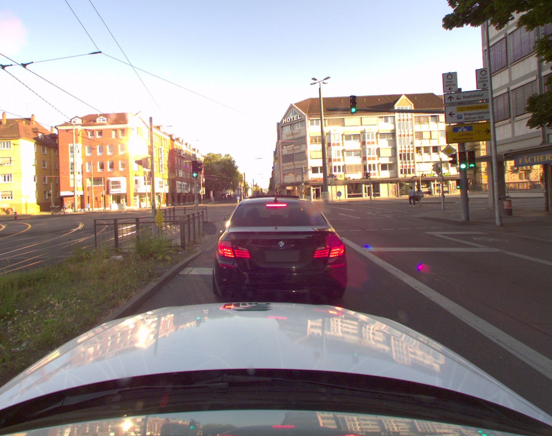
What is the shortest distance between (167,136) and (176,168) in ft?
31.1

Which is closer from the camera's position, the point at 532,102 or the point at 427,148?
the point at 532,102

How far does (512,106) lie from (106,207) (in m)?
59.8

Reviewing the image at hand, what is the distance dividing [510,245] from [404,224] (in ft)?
16.9

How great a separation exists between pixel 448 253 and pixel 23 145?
2799 inches

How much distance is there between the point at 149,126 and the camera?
404 inches

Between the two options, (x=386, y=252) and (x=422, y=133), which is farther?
(x=422, y=133)

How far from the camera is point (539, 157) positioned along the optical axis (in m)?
14.3

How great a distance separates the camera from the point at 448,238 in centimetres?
983

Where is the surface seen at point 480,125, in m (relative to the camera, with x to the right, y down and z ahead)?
(9.15, -4.21, 14.01)

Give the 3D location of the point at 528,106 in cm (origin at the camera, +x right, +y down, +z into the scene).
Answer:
(964, -430, 1207)

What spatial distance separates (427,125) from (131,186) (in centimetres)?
5937

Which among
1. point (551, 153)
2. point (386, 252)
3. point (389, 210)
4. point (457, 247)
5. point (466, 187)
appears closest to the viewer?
point (386, 252)

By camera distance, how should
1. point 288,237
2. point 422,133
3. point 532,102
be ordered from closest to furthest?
point 288,237 < point 532,102 < point 422,133

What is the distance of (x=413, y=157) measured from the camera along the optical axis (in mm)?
59287

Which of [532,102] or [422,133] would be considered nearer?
[532,102]

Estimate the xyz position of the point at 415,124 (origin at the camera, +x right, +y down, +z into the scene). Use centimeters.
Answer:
(2634, -1794, 5789)

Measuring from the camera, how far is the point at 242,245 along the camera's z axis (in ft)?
11.8

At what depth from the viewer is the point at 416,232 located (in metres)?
11.3

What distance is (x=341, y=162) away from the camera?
57079 millimetres

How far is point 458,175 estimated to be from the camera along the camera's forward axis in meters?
59.2

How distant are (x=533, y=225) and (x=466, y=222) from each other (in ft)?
7.26

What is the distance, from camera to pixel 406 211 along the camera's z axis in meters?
21.3
